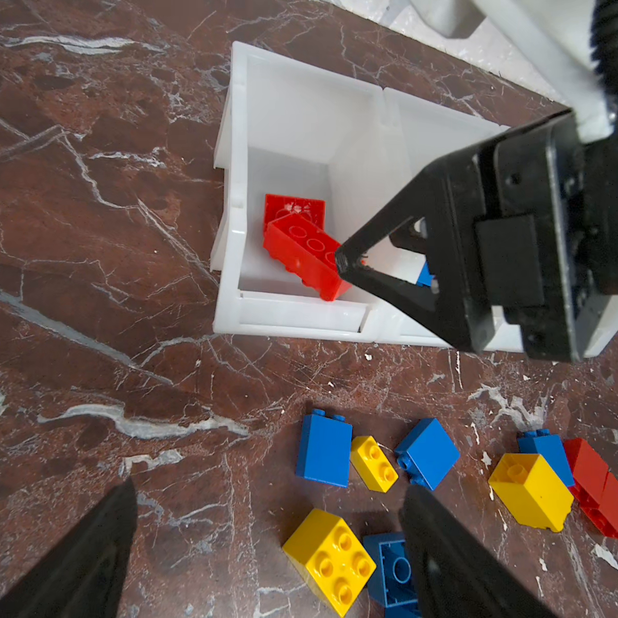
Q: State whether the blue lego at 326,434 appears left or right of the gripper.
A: Right
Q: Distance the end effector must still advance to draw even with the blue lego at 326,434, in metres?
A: About 0.111m
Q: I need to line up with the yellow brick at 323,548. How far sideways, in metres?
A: Right by 0.031m
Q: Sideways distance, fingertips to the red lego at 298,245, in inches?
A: Right by 0.9in
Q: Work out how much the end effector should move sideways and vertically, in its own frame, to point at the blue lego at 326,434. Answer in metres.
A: Right by 0.040m; down by 0.090m
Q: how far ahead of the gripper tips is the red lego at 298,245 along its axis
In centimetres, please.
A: About 17.3cm
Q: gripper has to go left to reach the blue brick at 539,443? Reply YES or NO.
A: NO
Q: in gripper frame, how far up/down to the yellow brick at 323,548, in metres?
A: Down by 0.109m
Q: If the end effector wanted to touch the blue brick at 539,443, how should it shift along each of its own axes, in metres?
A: Right by 0.229m; down by 0.138m; forward by 0.149m
